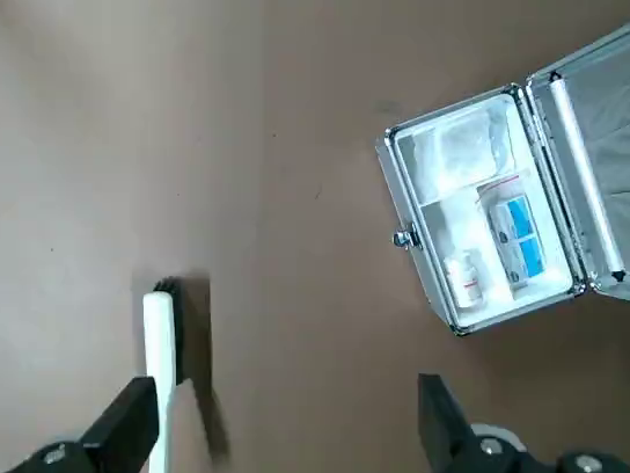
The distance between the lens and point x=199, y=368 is 64.3 cm.
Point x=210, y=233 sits 62.3 cm from the camera.
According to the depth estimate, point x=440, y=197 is 50.9 cm from the camera.
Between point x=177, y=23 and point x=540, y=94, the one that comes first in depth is point x=540, y=94.
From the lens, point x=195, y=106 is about 60.6 cm away.
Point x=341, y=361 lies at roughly 63.7 cm from the camera.
